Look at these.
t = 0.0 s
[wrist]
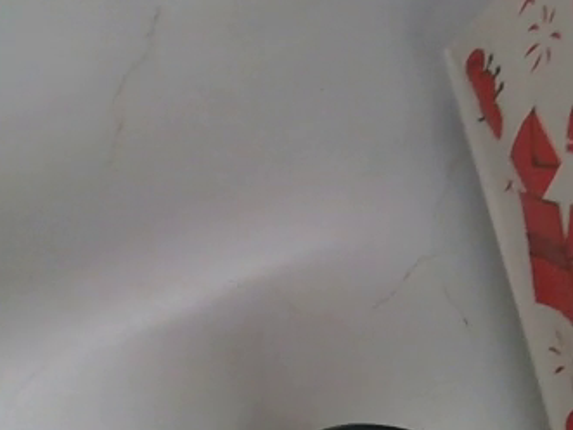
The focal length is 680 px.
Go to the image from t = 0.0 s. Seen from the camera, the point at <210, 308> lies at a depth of thirty-one centimetres.
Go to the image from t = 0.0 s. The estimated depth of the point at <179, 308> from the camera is thirty-one centimetres.
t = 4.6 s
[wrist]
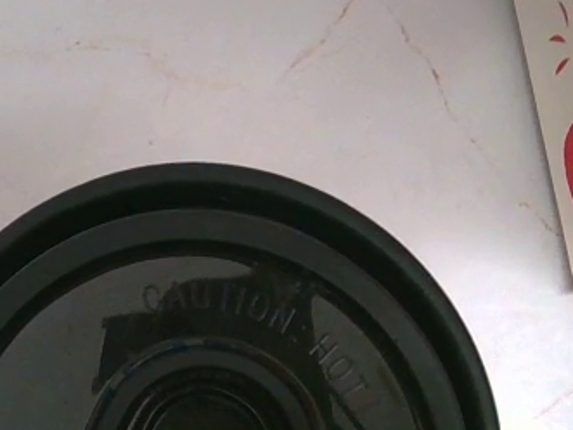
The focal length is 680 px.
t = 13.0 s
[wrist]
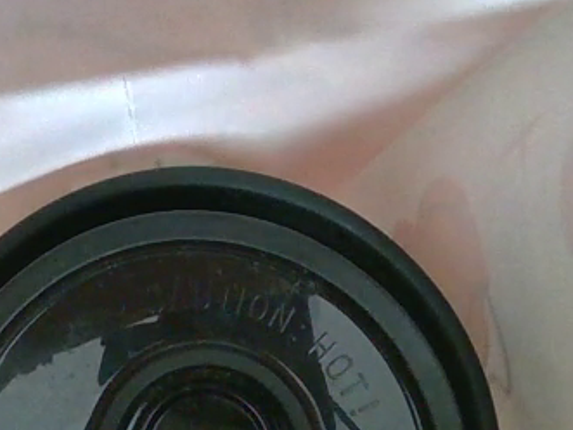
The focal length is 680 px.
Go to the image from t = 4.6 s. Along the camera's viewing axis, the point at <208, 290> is nine centimetres out.
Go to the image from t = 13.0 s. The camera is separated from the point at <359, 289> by ten centimetres.
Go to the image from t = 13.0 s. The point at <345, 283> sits ten centimetres from the camera.
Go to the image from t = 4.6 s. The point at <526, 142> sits twenty-two centimetres from the camera.
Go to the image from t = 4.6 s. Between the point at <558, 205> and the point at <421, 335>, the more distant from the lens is the point at <558, 205>.
